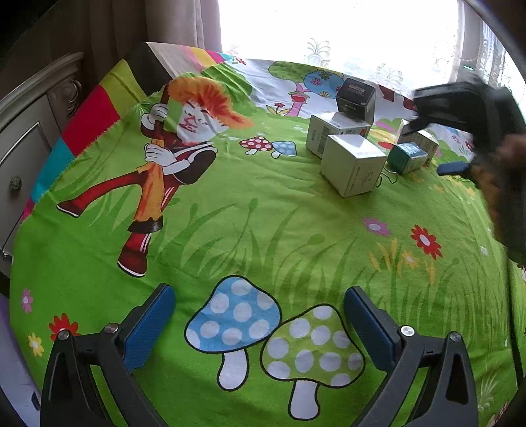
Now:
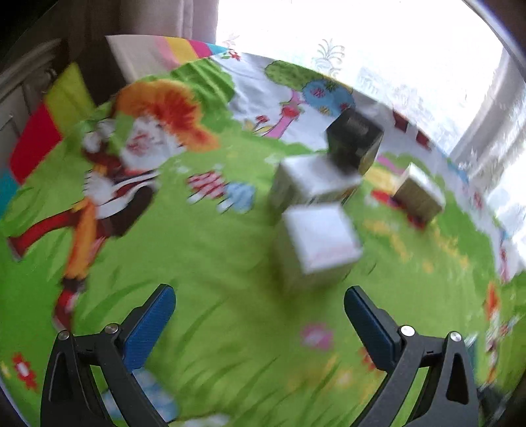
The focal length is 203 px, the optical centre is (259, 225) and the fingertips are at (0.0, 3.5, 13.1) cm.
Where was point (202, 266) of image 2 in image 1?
[273, 188]
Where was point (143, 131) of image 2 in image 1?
[191, 114]
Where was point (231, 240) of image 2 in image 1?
[290, 171]
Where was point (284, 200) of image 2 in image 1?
[321, 141]
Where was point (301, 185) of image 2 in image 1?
[331, 125]
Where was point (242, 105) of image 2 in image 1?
[260, 97]
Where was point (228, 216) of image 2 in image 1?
[282, 159]
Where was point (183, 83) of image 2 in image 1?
[214, 80]
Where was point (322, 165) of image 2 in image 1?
[339, 117]
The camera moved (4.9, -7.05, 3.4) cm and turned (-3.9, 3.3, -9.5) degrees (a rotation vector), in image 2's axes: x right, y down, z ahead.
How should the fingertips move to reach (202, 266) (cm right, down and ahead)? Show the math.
Match in image 1: (273, 188)
Lens distortion: small
Corrected for the turn = (273, 188) rotated by (3.9, -3.3, 9.5) degrees = (269, 176)
Disparity in y = 176 - 266 = -90 px
Pixels from centre = 176 - 225 = -49 px
Depth = (focal length · move down - pixels from centre · move ahead) / disparity = (203 · (-7.05) - (-49) · 3.4) / (-90) = (-1431.15 - (-166.6)) / (-90) = -1264.55 / (-90) = 14.1 cm
Right of the camera ≈ -4.1 cm
Down from the camera ≈ 2.9 cm
Offset = (right, down, depth) - fingertips = (-4.1, 2.9, 14.1) - (0.0, 3.5, 13.1) = (-4.1, -0.6, 1.0) cm
Is that point where the fingertips would close? maybe
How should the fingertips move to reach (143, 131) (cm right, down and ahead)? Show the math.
Match in image 1: (191, 114)
Lens distortion: too large to triangulate
Depth by eye ≈ 17.0 cm
Right of the camera ≈ -12.1 cm
Down from the camera ≈ -9.9 cm
Offset = (right, down, depth) - fingertips = (-12.1, -9.9, 17.0) - (0.0, 3.5, 13.1) = (-12.1, -13.4, 3.9) cm
Is that point where the fingertips would close? no
